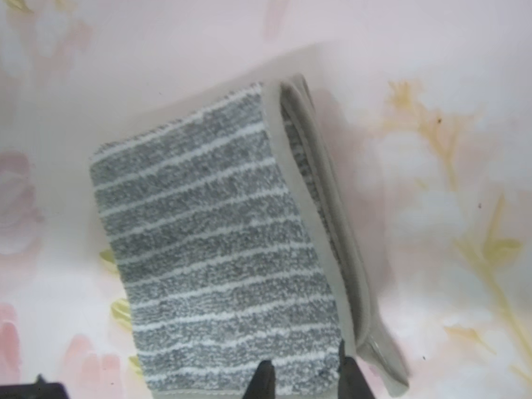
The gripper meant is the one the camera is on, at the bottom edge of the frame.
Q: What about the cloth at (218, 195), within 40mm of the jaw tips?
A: no
